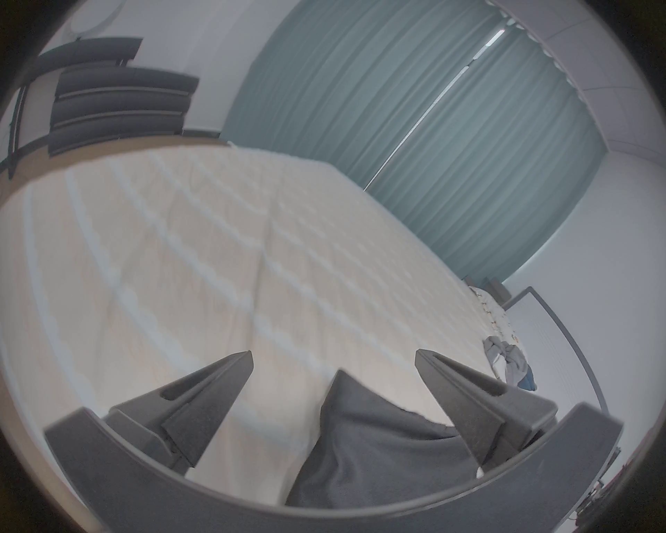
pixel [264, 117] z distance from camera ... 1.35 meters
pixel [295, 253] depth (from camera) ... 0.27 meters
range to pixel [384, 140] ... 1.23 meters
